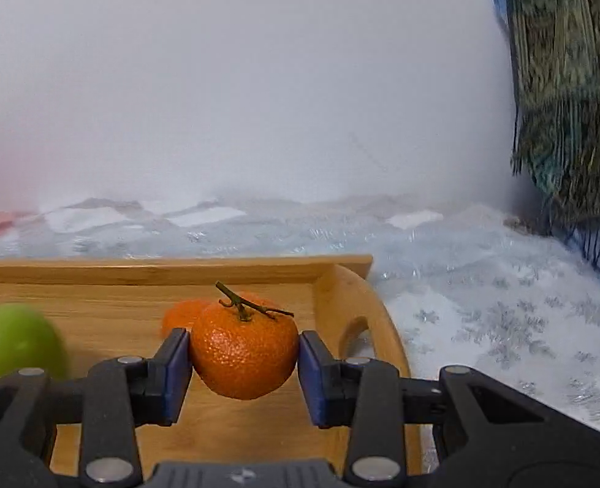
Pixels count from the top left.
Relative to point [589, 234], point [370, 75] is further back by 8 cm.
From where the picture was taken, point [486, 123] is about 58 cm away.
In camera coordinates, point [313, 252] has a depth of 39 cm.
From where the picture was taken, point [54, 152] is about 57 cm away.
